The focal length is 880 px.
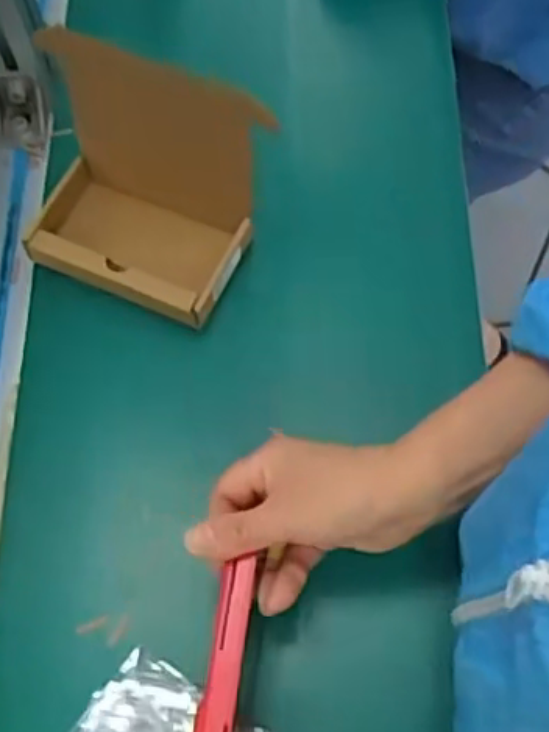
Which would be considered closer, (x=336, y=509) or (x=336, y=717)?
(x=336, y=509)

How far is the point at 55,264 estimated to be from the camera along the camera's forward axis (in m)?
0.589

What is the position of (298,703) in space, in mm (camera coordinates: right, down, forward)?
(13, 186, 482)

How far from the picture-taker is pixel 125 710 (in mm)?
477

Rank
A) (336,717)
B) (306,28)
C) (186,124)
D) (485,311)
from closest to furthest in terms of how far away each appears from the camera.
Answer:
(336,717) < (186,124) < (306,28) < (485,311)

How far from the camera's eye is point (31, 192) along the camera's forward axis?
642 millimetres

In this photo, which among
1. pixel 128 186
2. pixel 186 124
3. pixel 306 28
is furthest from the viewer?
pixel 306 28

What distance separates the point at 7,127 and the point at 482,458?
1.450 feet

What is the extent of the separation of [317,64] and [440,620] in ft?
1.984

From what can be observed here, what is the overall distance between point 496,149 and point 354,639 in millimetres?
703

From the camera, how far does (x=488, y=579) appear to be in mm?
330

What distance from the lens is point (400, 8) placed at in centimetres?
82.5

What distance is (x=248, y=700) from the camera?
1.567 ft

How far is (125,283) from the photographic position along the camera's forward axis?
0.570m

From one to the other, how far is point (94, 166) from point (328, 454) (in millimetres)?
291

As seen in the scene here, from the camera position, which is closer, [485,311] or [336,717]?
[336,717]

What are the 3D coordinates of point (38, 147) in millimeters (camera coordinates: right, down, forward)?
(-175, -162, 651)

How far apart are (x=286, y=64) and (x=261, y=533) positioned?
59.8 centimetres

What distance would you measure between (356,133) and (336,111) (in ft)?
0.143

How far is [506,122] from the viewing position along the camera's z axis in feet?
3.254

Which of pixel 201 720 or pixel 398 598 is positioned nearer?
pixel 201 720

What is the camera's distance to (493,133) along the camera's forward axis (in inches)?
39.47

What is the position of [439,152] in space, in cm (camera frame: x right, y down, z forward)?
(19.4, -25.2, 103.6)
